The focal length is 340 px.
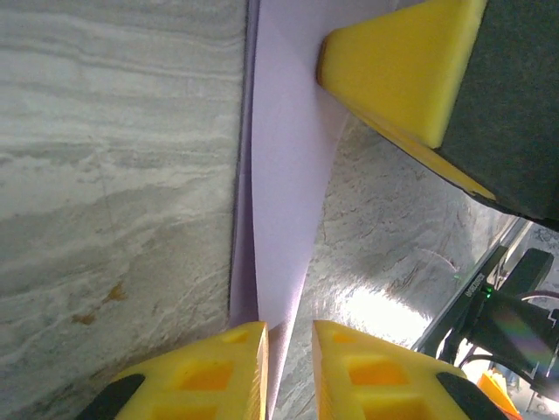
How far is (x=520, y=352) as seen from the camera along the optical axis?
0.308 m

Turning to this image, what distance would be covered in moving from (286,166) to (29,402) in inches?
3.18

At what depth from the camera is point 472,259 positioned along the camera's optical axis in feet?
1.079

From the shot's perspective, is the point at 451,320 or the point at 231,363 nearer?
the point at 231,363

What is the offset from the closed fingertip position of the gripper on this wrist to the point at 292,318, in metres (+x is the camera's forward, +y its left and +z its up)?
(0.032, -0.002, -0.004)

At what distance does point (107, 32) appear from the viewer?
6.0 cm

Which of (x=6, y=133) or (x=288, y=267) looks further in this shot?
(x=288, y=267)

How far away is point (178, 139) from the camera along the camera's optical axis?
0.248 feet

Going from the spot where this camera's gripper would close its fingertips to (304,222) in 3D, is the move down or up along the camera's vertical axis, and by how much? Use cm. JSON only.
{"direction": "up", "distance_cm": 3.1}

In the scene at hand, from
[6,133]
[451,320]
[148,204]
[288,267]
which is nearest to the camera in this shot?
[6,133]

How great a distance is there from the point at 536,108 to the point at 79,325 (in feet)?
0.362

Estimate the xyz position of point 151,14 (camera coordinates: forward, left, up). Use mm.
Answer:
(64, 25, 37)

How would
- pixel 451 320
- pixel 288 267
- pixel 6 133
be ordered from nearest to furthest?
pixel 6 133, pixel 288 267, pixel 451 320

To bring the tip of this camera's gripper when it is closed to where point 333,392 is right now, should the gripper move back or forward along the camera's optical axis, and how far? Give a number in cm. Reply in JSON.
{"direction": "back", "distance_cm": 3.5}

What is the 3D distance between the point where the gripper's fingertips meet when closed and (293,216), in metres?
0.038

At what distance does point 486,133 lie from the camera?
0.257 ft

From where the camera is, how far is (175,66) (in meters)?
0.070

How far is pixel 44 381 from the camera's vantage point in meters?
0.070

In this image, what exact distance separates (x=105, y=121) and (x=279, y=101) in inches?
1.80

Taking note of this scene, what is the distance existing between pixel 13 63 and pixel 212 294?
0.067m

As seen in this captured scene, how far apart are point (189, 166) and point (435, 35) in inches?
2.47

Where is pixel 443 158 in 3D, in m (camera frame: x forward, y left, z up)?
(0.083, -0.039, 0.012)

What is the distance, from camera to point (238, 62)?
8.1 cm

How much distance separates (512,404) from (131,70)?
0.796m

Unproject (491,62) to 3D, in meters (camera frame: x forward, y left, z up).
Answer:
(0.074, -0.045, 0.032)

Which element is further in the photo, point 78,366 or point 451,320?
point 451,320

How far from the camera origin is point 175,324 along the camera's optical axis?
0.296ft
